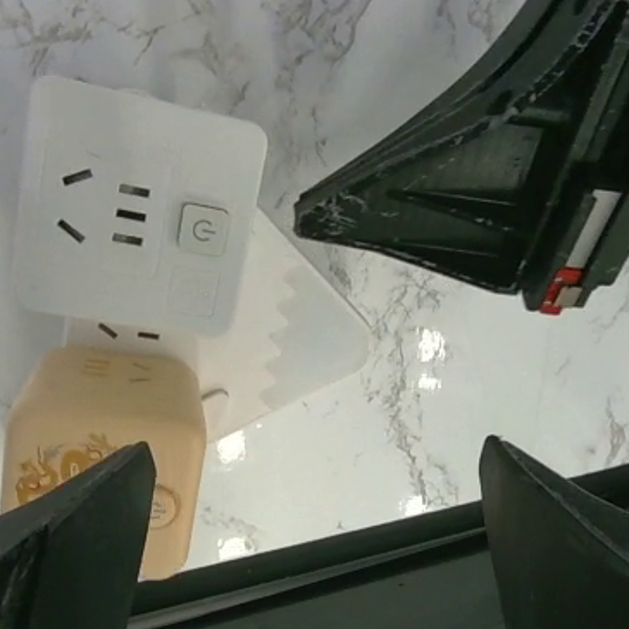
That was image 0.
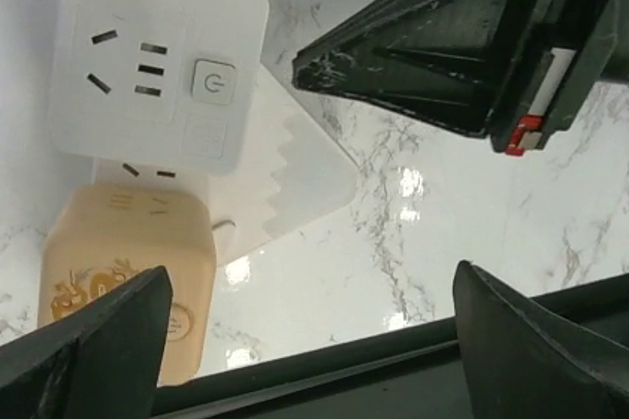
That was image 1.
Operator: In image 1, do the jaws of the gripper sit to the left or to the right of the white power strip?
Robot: Right
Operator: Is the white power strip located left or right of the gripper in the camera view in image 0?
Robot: Left
